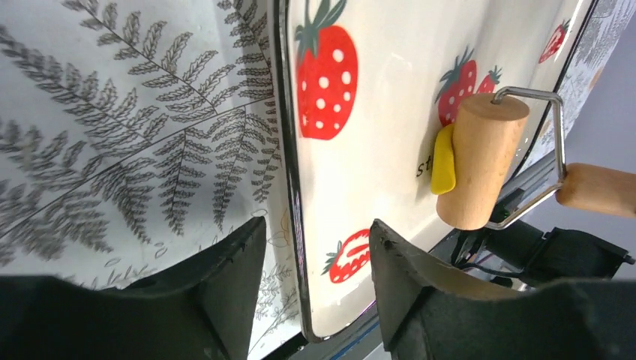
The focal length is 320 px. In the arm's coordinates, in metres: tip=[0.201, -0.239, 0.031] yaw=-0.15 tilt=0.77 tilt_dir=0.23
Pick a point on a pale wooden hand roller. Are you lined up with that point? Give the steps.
Pale wooden hand roller: at (597, 189)
Where the gripper would land, going straight down: (294, 208)
Offset right in the image ≈ 0.152 m
Offset up in the image ≈ -0.010 m, ignoring height (the point only appears above the landing spot because of the viewpoint)
Image right, in the arm's axes = (cos(yaw), sin(yaw)) = (cos(-0.15), sin(-0.15)) = (0.989, -0.149)
Image up, in the arm's axes = (-sin(yaw), cos(yaw)) = (0.149, 0.989)
Move = offset right × image right + offset up × image up = 0.152 × (0.989, -0.149) + (-0.010) × (0.149, 0.989) = (0.149, -0.033) m
Goal = tip + move = (0.201, -0.239) + (0.149, -0.033) = (0.350, -0.272) m
Length of the move = √(0.149² + (-0.033)²) = 0.153 m
Lined up (within 0.02 m)? 0.153 ≥ 0.02, so no
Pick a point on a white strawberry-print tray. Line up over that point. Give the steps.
White strawberry-print tray: at (382, 73)
Where the gripper would land, going straight down: (294, 208)
Offset right in the image ≈ 0.061 m
Offset up in the image ≈ 0.054 m
Image right, in the arm's axes = (cos(yaw), sin(yaw)) = (cos(-0.15), sin(-0.15)) = (0.989, -0.149)
Image up, in the arm's axes = (-sin(yaw), cos(yaw)) = (0.149, 0.989)
Move = offset right × image right + offset up × image up = 0.061 × (0.989, -0.149) + 0.054 × (0.149, 0.989) = (0.068, 0.044) m
Goal = tip + move = (0.201, -0.239) + (0.068, 0.044) = (0.269, -0.195) m
Length of the move = √(0.068² + 0.044²) = 0.081 m
Lined up already (within 0.02 m)? 0.081 ≥ 0.02, so no
